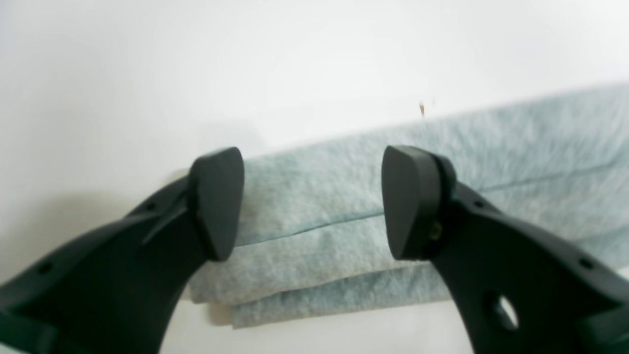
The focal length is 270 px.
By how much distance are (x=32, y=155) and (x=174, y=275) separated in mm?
252

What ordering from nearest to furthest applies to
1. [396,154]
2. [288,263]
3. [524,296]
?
1. [524,296]
2. [396,154]
3. [288,263]

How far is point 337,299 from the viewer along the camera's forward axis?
207mm

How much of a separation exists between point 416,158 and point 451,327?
188 mm

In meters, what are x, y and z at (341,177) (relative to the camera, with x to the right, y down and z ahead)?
(0.016, -0.002, 0.203)

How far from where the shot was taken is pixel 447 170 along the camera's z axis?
0.077m

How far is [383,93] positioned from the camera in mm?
211

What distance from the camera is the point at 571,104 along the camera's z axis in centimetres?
20.0

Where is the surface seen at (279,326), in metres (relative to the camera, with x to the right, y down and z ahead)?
(-0.032, 0.116, 0.210)

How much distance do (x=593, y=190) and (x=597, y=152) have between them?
29mm

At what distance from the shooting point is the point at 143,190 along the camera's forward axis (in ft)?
0.706

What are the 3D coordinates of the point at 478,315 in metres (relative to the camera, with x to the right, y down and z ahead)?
(0.043, 0.037, 0.071)

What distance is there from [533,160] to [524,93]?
53mm

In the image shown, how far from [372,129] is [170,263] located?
17.2 centimetres

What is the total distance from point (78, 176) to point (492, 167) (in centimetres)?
33.1

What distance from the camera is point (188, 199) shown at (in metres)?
0.078

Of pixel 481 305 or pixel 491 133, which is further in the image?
pixel 491 133

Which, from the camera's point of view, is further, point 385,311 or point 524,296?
point 385,311

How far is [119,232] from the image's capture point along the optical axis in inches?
2.38

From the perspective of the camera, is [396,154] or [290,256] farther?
[290,256]

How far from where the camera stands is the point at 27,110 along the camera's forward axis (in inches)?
8.74

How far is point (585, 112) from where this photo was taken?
198 millimetres

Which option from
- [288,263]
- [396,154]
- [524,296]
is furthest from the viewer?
[288,263]
